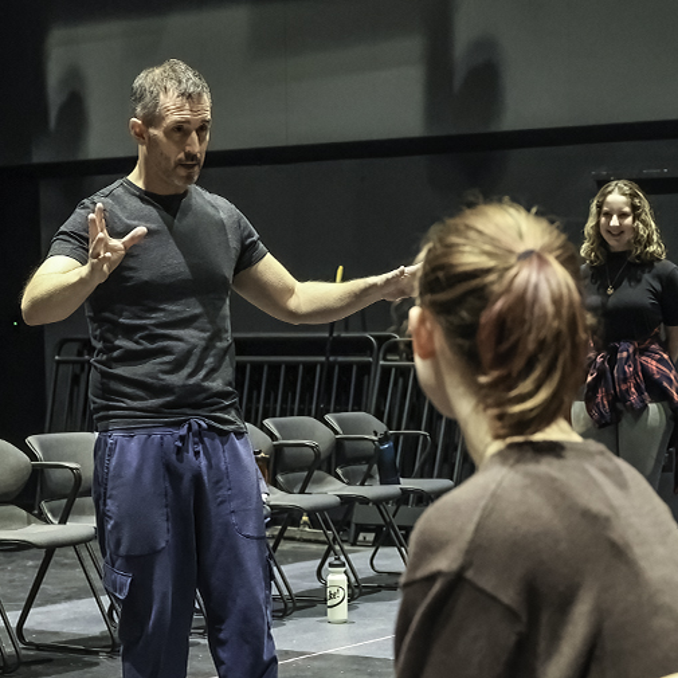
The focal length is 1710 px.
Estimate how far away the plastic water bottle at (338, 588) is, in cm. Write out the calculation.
Edge pixels: (337, 561), (337, 623)
Physical size ~ 23.7 cm
Apparent size = 623 - 561 = 62 px
Distance = focal length * physical size / apparent size = 1710 * 23.7 / 62 = 653.7 cm
